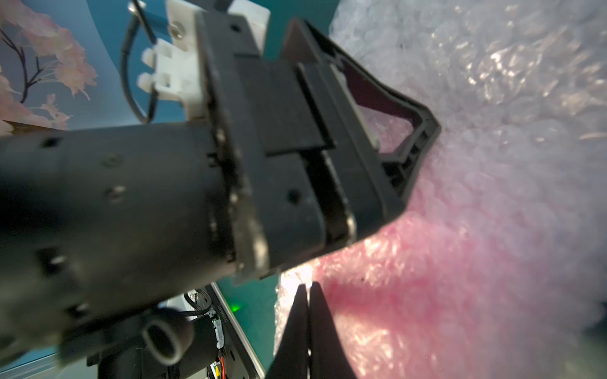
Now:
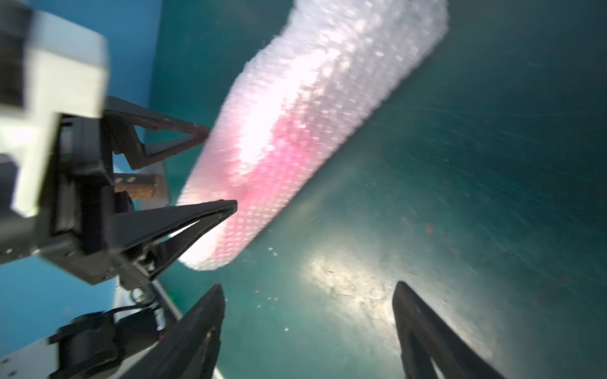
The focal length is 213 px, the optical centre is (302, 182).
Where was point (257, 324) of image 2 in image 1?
out of view
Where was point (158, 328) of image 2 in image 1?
[218, 345]
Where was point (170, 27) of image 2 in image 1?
out of view
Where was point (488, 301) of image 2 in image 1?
out of view
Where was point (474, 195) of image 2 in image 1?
out of view
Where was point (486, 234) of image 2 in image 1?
out of view
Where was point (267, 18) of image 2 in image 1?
out of view
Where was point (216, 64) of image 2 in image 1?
out of view
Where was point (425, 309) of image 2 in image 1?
on the gripper
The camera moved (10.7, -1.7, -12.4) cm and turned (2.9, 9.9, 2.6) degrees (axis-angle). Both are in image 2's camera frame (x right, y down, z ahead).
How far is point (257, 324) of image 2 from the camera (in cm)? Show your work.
Match in image 1: out of view, so can't triangulate
Depth: about 27.0 cm
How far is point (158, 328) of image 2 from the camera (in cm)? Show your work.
Match in image 1: (218, 345)
Lens distortion: small, but non-square pixels can throw off triangulation
Depth: about 38.8 cm
